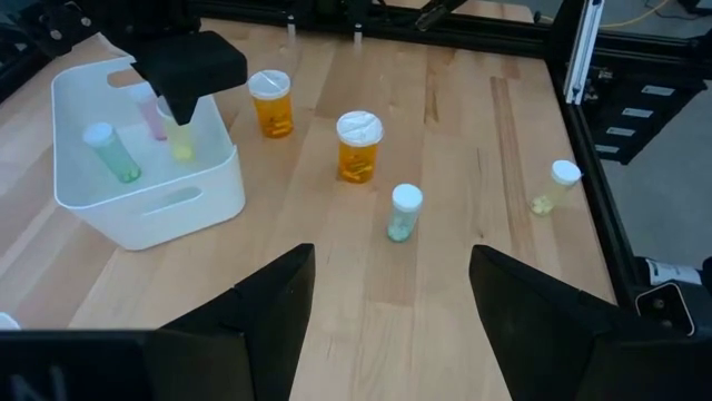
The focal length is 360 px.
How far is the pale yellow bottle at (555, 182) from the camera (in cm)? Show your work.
Physical span: about 6.5 cm
Opposite edges: (532, 211), (572, 163)
Span in pixels = sqrt((572 - 532)^2 + (211 - 163)^2) = 62 px
Depth = focal length * physical span / span in pixels = 360 * 6.5 / 62 = 37.7 cm
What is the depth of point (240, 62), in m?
0.26
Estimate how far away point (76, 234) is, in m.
0.34
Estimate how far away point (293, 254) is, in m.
0.10
